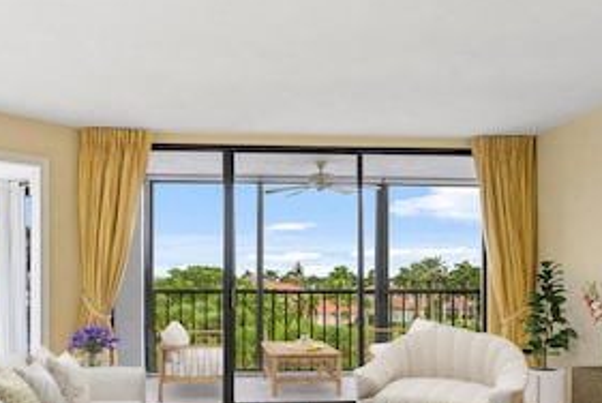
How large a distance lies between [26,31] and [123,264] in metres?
2.54

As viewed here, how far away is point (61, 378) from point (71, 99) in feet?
7.27

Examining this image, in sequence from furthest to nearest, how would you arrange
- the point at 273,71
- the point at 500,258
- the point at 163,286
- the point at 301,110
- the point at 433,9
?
the point at 163,286
the point at 500,258
the point at 301,110
the point at 273,71
the point at 433,9

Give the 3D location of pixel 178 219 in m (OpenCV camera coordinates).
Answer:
(-1.46, 0.24, 7.35)

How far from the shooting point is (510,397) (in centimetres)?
435

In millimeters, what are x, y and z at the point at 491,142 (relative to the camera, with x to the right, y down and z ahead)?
(1747, -511, 6161)

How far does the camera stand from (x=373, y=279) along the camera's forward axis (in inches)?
288

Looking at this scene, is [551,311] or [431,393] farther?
[551,311]

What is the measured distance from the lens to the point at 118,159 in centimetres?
553

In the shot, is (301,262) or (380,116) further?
(301,262)

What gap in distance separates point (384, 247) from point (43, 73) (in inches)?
171

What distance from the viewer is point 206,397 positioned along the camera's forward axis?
594 centimetres

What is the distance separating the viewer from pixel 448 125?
18.7 feet

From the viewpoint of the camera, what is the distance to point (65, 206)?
215 inches

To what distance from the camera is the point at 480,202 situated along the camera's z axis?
617cm

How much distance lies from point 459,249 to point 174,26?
17.4ft

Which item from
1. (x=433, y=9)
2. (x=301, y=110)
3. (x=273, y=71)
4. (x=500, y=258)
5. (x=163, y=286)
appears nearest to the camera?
(x=433, y=9)

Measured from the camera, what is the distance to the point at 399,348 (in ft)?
16.7

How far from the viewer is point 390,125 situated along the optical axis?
5.63 m

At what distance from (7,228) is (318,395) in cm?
379

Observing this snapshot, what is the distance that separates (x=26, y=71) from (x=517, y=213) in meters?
4.43

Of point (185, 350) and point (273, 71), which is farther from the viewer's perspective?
point (185, 350)

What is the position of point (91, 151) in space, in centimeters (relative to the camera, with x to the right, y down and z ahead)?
(-186, -43, 551)
